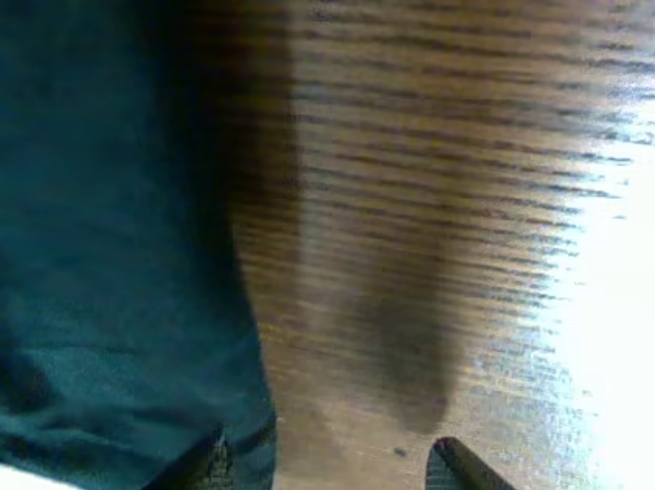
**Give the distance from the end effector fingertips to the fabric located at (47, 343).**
Approx. 2.3 inches.

